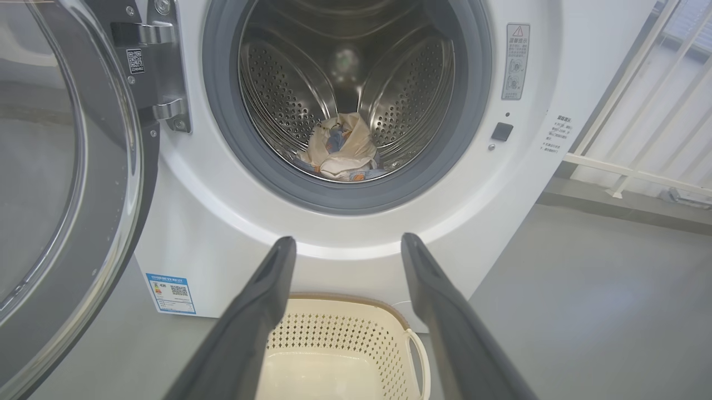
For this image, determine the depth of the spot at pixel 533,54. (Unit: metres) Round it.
About 0.28 metres

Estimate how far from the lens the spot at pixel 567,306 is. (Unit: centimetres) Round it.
About 73 centimetres

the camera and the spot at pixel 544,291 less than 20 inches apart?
No

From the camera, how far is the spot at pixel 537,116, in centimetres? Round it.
About 32 centimetres

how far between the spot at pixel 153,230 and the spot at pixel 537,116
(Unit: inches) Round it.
About 21 inches

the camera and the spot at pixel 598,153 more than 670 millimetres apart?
Yes

